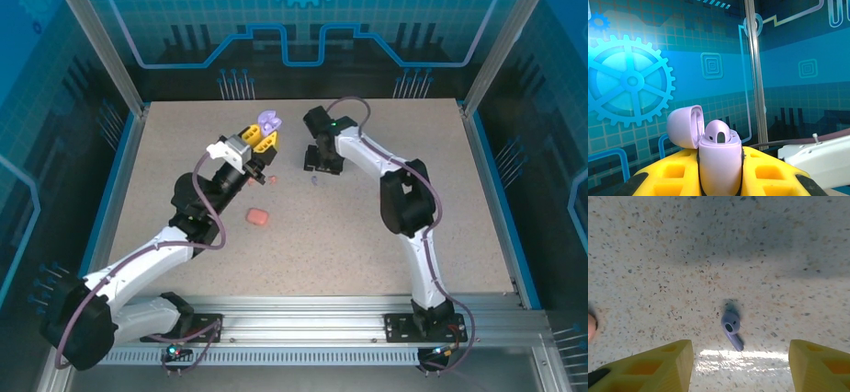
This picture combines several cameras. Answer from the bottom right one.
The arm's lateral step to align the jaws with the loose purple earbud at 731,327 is 0.6 cm to the left.
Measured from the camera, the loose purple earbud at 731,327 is 12.8 cm away.
